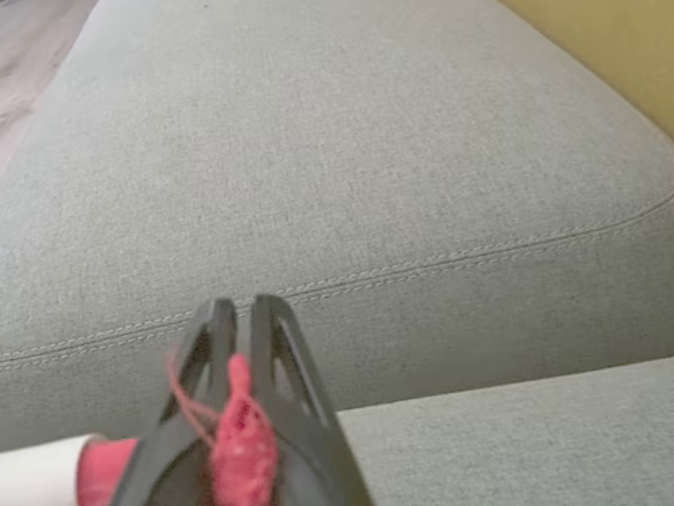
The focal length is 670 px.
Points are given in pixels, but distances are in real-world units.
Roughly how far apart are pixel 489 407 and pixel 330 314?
0.136 metres

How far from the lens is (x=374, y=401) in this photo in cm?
41.7

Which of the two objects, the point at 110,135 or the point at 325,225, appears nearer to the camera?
the point at 325,225

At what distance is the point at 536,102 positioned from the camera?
0.505m

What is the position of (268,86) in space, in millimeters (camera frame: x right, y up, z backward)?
(-60, 143, -576)

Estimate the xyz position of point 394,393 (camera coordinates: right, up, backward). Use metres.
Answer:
(0.034, -0.086, -0.416)

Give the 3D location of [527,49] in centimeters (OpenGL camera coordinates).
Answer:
(15.7, 17.0, -59.1)

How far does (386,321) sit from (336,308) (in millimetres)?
31

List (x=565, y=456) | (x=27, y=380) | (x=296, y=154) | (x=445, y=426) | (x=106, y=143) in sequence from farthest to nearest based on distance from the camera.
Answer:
(x=106, y=143) > (x=296, y=154) > (x=27, y=380) > (x=445, y=426) > (x=565, y=456)

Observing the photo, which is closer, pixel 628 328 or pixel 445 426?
pixel 445 426

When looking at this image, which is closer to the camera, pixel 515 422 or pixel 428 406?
pixel 515 422

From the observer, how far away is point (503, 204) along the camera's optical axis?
425mm

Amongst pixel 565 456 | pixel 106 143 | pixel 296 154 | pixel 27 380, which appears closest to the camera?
pixel 565 456

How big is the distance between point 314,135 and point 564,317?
0.211 m

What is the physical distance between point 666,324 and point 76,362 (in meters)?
0.362

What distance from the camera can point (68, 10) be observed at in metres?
2.666

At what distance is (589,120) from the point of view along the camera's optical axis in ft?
1.589

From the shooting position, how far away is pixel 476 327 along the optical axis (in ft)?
1.355

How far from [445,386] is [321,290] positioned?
0.095 m

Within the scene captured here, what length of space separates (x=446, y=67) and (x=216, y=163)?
207mm

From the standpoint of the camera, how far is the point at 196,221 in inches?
17.56

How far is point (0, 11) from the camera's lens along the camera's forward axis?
2.991 metres

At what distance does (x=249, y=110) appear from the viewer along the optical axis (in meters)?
0.546
